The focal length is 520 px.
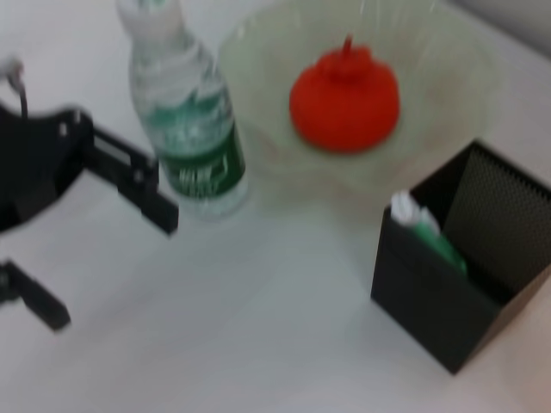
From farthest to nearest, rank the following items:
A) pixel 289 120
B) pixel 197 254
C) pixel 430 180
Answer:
pixel 289 120 > pixel 197 254 > pixel 430 180

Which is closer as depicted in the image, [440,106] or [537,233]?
[537,233]

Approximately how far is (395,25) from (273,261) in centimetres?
23.8

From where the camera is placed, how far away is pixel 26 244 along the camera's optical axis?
40.3 centimetres

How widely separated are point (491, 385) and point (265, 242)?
0.17 m

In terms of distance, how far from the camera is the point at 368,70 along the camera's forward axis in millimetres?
388

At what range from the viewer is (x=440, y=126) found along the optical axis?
1.364 feet

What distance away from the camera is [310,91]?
0.40 meters

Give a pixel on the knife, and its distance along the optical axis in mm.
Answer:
(426, 233), 264 mm

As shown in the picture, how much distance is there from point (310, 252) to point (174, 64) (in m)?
0.16

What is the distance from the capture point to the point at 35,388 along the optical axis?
1.109 feet

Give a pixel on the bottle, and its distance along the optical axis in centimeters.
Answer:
[194,129], 32.1 centimeters

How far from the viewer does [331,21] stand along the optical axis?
467 mm

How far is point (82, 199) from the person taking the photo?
0.42 meters

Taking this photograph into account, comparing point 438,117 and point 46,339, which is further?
point 438,117

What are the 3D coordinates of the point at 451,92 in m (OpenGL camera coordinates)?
(0.135, 0.092, -0.418)

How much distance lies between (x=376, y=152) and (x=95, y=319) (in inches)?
9.59

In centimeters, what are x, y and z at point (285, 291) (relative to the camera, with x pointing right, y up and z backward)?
(0.3, -5.8, -36.1)

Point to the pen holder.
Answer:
[465, 285]

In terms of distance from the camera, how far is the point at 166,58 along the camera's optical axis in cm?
29.0
